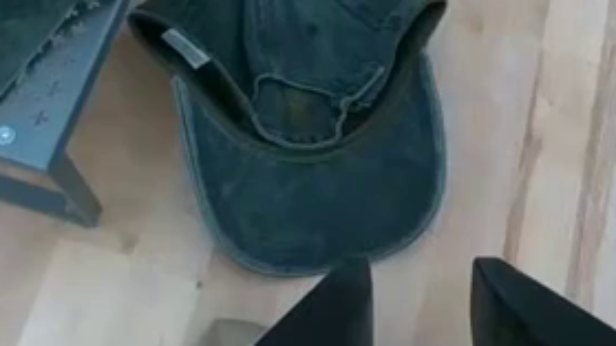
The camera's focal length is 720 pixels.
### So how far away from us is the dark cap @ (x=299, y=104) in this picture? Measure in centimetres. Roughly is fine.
Approx. 49 cm.

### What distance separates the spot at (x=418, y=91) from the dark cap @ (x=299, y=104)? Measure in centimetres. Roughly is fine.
Approx. 8 cm.

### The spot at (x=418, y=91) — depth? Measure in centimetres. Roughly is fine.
Approx. 49 cm.

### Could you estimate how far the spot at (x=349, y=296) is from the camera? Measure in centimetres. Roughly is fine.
Approx. 9 cm.

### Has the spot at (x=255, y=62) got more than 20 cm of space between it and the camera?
Yes.

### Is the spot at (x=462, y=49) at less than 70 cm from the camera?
Yes.

